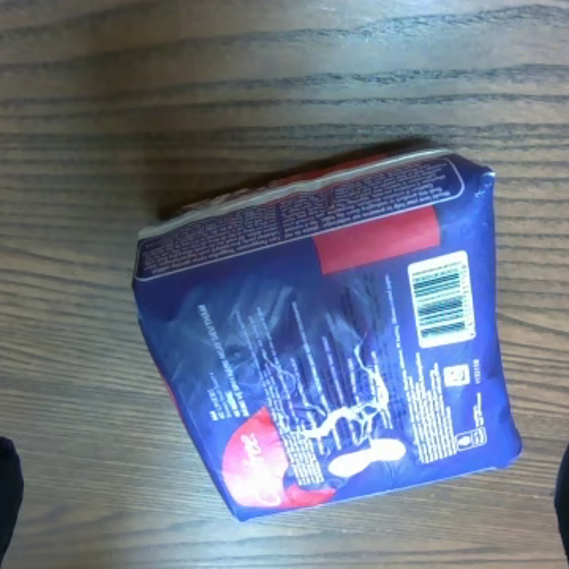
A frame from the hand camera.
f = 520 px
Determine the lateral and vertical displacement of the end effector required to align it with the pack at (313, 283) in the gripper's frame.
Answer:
Right 1.2 cm and up 0.2 cm.
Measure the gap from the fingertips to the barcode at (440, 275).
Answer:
9.0 cm.
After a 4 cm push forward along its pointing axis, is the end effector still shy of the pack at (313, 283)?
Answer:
Yep.
